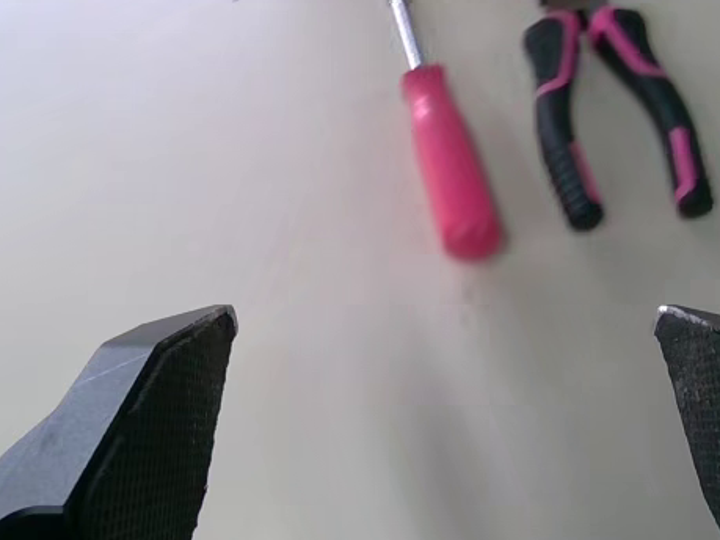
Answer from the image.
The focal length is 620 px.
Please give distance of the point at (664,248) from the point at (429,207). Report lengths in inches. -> ~3.2 in
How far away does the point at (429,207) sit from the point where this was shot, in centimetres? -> ~21.9 cm
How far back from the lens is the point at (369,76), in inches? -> ~10.1 in
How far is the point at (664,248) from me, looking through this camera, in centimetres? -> ~20.0 cm
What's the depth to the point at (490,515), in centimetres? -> ~16.9 cm
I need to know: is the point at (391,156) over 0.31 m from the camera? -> no
